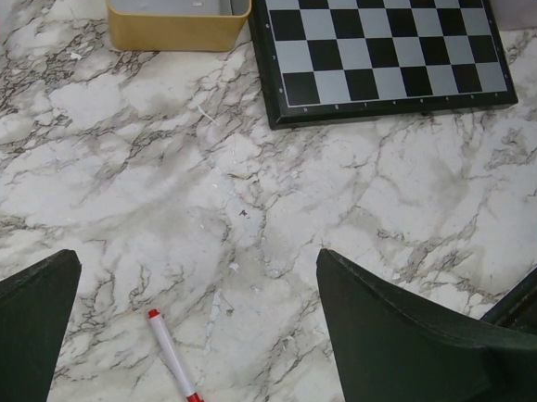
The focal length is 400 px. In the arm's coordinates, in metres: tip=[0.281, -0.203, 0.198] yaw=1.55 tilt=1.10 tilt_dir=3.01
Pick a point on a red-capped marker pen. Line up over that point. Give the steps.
Red-capped marker pen: pixel (194, 399)
Going straight down, the gripper lands at: (156, 279)
Gap right in the image ≈ 0.032 m
Gap up in the image ≈ -0.090 m
Image right, in the arm's axes = (cos(yaw), sin(yaw)) = (cos(1.55), sin(1.55)) = (0.021, 1.000)
Image up, in the arm's axes = (-sin(yaw), cos(yaw)) = (-1.000, 0.021)
Move = gap right × image right + gap up × image up = 0.032 × (0.021, 1.000) + (-0.090) × (-1.000, 0.021) = (0.091, 0.030) m
Target = tip + move = (0.281, -0.203) + (0.091, 0.030) = (0.372, -0.173) m
Distance to move = √(0.091² + 0.030²) = 0.096 m
Lined up to begin with (within 0.02 m)? 0.096 ≥ 0.02, so no
